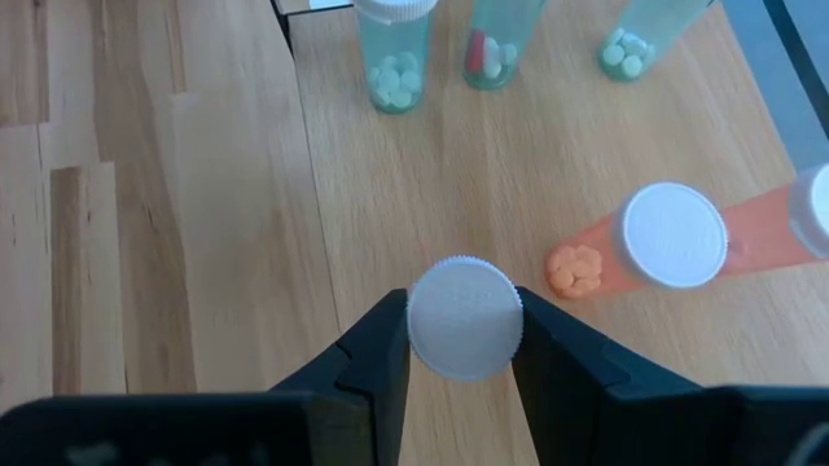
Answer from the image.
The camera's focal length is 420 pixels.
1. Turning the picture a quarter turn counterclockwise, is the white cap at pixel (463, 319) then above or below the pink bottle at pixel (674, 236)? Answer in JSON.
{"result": "below"}
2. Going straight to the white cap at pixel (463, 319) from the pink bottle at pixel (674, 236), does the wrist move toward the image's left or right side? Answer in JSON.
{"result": "left"}
